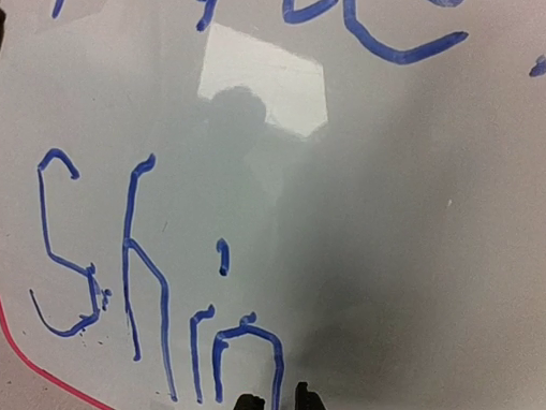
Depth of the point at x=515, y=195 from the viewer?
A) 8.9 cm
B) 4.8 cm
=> A)
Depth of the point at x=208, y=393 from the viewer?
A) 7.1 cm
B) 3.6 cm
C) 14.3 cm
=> C)
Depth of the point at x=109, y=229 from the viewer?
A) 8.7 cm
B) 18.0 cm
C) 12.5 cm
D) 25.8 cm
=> C)
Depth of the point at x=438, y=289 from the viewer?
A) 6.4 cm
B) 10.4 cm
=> B)
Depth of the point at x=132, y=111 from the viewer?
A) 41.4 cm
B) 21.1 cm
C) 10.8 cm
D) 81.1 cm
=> C)
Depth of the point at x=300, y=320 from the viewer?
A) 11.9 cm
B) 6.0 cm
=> A)
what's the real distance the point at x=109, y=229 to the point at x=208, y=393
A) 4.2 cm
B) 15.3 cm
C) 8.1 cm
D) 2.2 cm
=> C)
